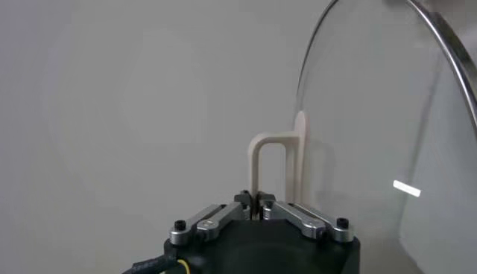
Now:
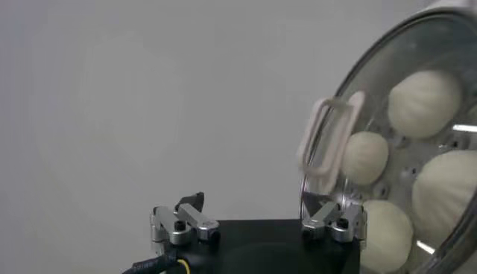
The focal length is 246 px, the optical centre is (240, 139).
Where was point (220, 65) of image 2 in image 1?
out of view
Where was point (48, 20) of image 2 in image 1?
out of view
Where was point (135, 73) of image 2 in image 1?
out of view
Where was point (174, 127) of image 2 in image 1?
out of view
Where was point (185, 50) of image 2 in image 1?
out of view
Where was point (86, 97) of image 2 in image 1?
out of view
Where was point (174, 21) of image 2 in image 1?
out of view
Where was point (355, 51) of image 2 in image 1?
out of view
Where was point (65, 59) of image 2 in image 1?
out of view
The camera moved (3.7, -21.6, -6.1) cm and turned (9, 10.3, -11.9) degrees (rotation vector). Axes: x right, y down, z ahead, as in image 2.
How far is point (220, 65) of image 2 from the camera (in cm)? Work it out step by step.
In image 1: out of view, so can't triangulate
Estimated depth ≈ 56.4 cm
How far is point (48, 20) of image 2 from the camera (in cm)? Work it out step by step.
In image 1: out of view, so can't triangulate
Estimated depth ≈ 52.9 cm
